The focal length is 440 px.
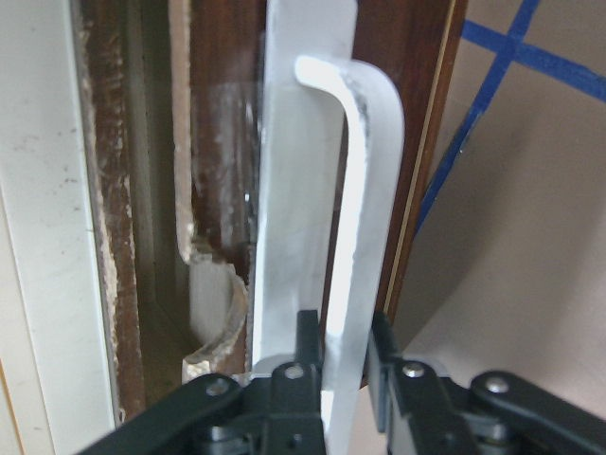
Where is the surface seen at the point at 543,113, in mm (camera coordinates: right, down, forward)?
(122, -59, 230)

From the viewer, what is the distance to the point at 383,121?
105mm

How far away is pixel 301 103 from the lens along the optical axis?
122mm

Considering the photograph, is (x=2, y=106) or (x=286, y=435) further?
(x=2, y=106)

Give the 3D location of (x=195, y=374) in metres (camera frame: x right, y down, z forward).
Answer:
(-0.039, 0.051, 0.150)

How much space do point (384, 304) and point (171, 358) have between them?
169mm

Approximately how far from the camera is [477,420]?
100 mm

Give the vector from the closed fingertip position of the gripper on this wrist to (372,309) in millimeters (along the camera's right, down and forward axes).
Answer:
(7, -14, -30)

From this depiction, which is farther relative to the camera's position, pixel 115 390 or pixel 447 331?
pixel 447 331

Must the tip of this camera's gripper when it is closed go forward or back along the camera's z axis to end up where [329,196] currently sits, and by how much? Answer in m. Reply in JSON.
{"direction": "back", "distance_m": 0.020}

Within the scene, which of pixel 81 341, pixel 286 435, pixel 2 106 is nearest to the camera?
pixel 286 435

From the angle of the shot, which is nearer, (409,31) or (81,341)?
(81,341)

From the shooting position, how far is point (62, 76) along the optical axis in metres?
0.143

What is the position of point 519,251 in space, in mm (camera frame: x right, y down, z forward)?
(121, 15, 257)

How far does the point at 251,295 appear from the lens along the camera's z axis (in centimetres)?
14.2

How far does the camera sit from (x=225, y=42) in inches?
4.31

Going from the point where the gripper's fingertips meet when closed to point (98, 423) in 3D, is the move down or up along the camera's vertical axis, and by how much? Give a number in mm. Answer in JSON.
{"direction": "down", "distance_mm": 53}

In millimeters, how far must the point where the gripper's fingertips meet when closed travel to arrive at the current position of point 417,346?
195

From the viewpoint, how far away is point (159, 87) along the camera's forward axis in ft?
0.511

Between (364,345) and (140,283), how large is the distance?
0.101 meters

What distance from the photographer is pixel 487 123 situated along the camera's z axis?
0.255 meters

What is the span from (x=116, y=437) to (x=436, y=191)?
24.4cm

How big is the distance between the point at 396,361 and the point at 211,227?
0.063 m

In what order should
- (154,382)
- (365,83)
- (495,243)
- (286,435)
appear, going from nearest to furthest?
(286,435) < (365,83) < (154,382) < (495,243)

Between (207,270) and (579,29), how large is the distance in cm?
20.7

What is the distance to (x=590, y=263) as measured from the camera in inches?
8.98

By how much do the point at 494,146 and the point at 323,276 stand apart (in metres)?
0.157
